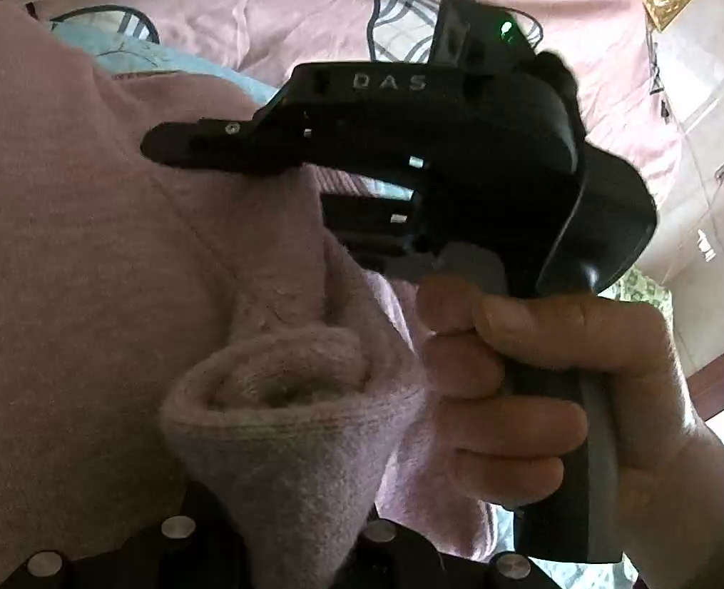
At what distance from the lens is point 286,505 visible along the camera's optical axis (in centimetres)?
6.7

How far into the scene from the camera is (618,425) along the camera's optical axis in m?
0.116

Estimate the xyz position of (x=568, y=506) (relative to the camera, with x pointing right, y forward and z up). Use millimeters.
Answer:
(63, 107, -59)

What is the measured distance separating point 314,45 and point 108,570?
1.169 ft

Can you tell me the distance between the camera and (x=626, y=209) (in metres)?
0.114

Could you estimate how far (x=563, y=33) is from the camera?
0.388m

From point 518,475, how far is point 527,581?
0.054 metres

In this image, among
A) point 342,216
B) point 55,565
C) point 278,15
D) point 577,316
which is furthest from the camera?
point 278,15

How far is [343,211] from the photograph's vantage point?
19.1 centimetres

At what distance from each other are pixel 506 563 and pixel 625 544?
6.8cm

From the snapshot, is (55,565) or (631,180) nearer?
(55,565)

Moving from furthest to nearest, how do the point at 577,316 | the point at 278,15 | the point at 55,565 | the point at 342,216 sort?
1. the point at 278,15
2. the point at 342,216
3. the point at 577,316
4. the point at 55,565

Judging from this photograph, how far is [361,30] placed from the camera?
307 mm

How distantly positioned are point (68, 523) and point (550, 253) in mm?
158

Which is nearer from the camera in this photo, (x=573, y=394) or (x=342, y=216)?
(x=573, y=394)

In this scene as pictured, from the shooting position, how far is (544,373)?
123mm

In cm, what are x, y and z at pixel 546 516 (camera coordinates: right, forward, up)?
(5.7, 11.0, -6.3)

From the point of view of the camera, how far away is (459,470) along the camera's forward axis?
0.127 m

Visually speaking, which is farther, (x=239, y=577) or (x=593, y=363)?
(x=593, y=363)

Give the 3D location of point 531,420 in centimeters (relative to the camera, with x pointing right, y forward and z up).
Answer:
(4.8, 11.3, -3.4)

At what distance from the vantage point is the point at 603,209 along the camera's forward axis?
11.6 cm

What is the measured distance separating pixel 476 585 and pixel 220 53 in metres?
0.355

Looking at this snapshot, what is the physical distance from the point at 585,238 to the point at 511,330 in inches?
1.65
